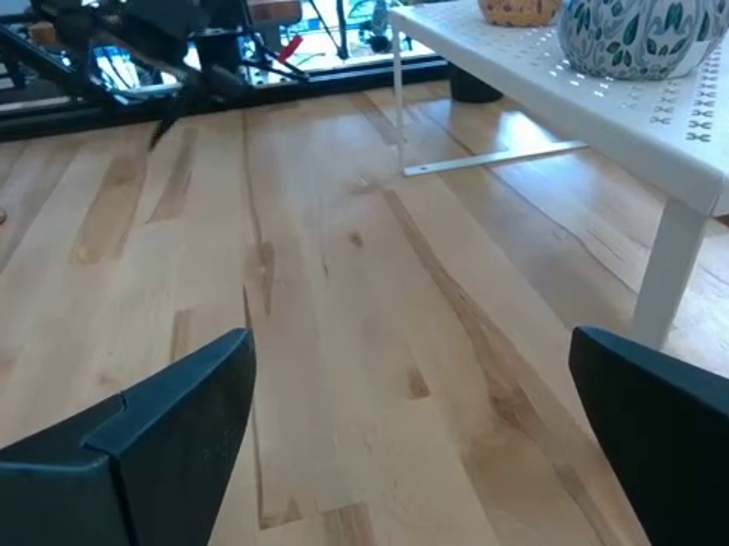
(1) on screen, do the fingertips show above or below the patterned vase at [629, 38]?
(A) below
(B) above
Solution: A
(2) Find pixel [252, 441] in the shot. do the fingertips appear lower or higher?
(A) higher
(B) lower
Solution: A
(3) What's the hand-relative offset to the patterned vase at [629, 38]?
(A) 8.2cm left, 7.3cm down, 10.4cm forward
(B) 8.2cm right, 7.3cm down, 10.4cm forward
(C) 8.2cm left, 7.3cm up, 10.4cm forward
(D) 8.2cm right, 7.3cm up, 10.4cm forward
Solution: D
